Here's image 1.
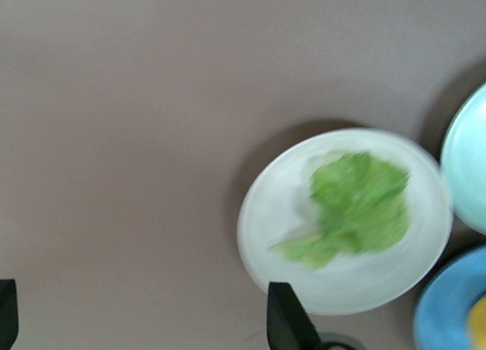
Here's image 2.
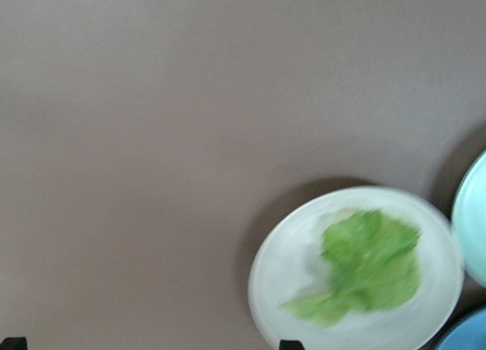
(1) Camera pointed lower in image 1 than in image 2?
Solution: Yes.
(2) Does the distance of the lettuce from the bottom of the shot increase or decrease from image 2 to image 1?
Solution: Increase.
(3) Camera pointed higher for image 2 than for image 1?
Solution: Yes.
